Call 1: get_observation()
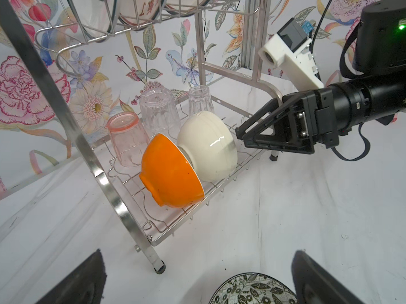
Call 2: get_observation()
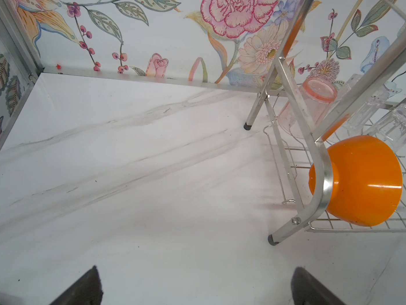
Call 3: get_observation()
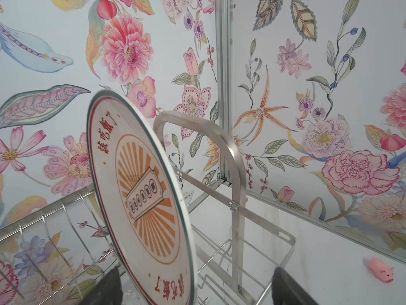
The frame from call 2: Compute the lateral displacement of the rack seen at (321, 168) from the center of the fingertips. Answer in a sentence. Measured left/right from the fingertips, the rack seen at (321, 168) sits 13.5 cm right.
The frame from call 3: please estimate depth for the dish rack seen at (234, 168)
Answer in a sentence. The camera depth at the dish rack seen at (234, 168) is 21.0 cm.
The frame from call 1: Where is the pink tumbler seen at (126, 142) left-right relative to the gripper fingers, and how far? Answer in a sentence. To be in line with the pink tumbler seen at (126, 142), the fingertips should slide 12.6 cm left.
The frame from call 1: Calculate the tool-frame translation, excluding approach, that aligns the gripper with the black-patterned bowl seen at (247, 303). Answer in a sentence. Lining the jaws up with the black-patterned bowl seen at (247, 303) requires a translation of 6.3 cm right and 17.7 cm down.
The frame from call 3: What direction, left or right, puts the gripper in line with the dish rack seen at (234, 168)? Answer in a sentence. Relative to the end effector, the dish rack seen at (234, 168) falls on the right.
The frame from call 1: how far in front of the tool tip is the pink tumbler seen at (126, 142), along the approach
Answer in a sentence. For the fingertips to be even with the pink tumbler seen at (126, 142), the arm must advance 25.8 cm.
